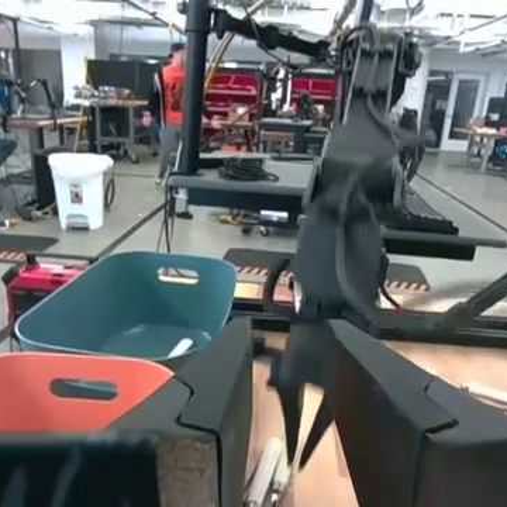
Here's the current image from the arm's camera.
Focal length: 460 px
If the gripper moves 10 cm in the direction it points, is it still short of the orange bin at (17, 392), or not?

yes

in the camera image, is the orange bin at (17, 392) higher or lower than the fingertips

lower

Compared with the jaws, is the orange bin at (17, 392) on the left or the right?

left

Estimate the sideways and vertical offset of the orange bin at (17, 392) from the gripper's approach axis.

left: 21.0 cm, down: 18.6 cm

